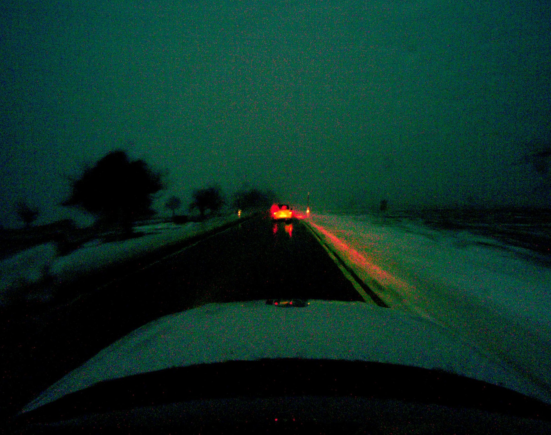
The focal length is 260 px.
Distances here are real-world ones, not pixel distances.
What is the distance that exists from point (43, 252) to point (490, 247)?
16140 millimetres

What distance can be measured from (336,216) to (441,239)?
60.3ft

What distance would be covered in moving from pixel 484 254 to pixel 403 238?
10.6 feet

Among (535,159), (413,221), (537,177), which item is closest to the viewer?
(535,159)

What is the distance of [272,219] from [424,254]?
15.1m

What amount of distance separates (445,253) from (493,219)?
15927 mm

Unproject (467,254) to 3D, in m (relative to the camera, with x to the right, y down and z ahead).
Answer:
(5.39, 1.02, 7.24)

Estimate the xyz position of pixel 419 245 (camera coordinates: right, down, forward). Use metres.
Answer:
(4.93, 0.94, 8.87)

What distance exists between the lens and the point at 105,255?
8.28 meters

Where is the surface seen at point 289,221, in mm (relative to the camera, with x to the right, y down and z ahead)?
(1239, 276, 21895)

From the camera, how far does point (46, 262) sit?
27.8 feet

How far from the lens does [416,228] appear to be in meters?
14.1

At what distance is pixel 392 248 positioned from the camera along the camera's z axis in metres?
8.43

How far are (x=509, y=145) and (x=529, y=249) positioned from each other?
349 cm

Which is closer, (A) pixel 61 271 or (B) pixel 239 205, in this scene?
(A) pixel 61 271

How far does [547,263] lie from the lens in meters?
6.08

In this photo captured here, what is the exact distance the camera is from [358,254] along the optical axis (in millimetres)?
7418

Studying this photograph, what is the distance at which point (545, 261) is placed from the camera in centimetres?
623

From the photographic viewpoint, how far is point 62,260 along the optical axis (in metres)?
8.12

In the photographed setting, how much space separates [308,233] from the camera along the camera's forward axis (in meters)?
12.4

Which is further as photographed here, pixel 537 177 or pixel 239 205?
pixel 239 205

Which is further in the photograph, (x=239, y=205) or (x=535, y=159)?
(x=239, y=205)

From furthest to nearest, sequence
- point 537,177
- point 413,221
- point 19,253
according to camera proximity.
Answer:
point 413,221, point 19,253, point 537,177
